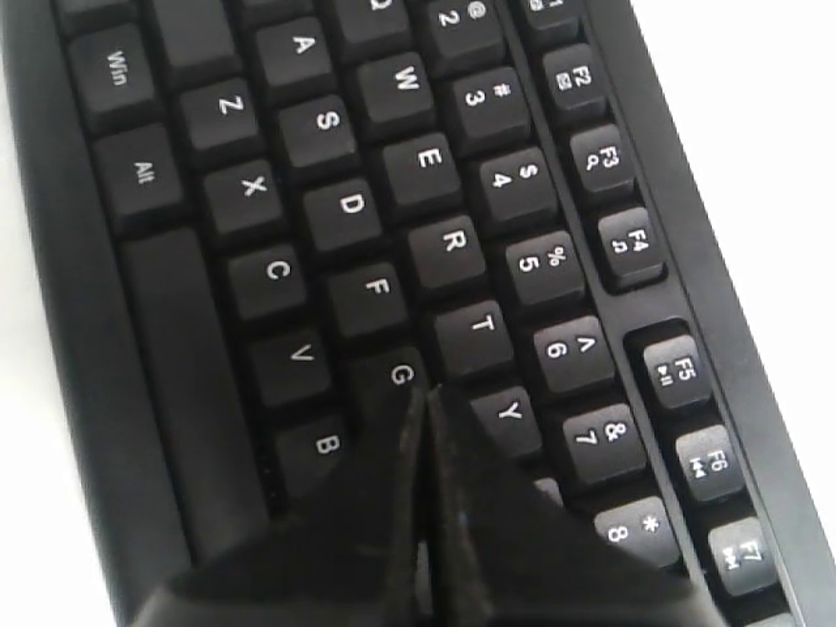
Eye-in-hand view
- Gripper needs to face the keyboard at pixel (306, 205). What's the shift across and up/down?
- Getting the TCP in line with the keyboard at pixel (306, 205) takes 2.5 centimeters to the left and 4.2 centimeters up.
